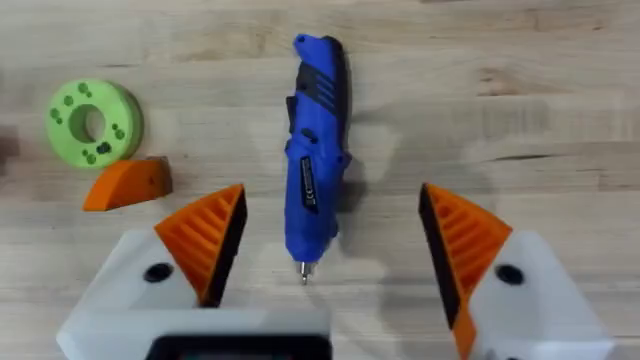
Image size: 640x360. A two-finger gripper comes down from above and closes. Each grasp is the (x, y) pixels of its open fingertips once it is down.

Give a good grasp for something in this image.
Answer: [[277, 150], [362, 150]]

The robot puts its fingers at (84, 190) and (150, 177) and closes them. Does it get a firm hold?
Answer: Yes

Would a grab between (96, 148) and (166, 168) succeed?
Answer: No

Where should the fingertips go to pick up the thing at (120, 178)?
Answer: [[96, 152], [131, 227]]

